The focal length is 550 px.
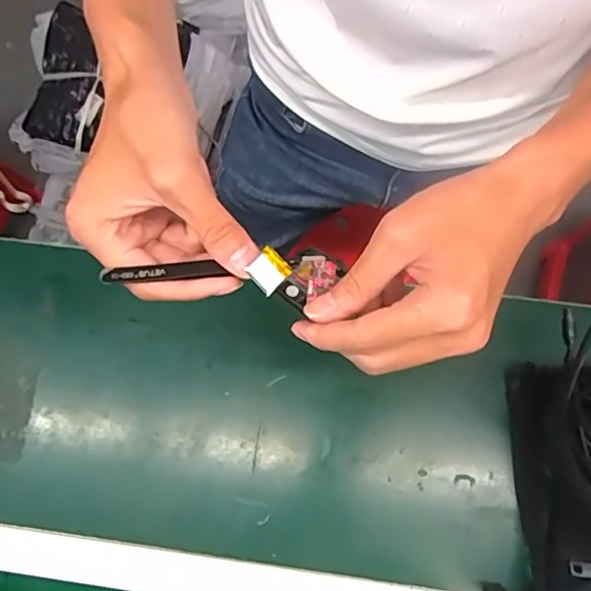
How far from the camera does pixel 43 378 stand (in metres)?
0.58

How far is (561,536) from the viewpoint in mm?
457

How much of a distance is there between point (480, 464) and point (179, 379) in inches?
12.41

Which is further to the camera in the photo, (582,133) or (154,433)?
(154,433)

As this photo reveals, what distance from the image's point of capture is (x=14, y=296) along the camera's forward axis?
61.5 cm

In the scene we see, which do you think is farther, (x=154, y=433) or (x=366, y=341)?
(x=154, y=433)

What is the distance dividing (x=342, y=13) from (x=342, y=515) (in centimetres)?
42.3

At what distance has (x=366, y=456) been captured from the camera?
0.53m

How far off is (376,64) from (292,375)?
0.30 metres

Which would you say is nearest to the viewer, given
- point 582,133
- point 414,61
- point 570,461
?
point 582,133

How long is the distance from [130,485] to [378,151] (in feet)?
1.30

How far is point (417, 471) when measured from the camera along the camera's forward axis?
52.1 cm

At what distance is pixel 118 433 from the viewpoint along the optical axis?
557mm

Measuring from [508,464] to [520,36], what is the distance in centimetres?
37.8

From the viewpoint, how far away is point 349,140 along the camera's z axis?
19.07 inches

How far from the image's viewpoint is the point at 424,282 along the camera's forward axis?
0.26 meters

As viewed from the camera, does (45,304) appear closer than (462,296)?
No

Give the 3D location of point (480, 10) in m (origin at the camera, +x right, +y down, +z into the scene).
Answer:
(0.108, -0.162, 0.323)

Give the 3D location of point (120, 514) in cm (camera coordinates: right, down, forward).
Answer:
(-17.2, 21.9, 53.3)

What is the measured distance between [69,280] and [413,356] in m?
0.47

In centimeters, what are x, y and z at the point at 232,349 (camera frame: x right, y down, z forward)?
(-6.4, 5.8, 57.0)

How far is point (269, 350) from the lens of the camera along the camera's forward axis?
0.57 meters

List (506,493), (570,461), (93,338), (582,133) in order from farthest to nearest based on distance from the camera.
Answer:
1. (93,338)
2. (506,493)
3. (570,461)
4. (582,133)
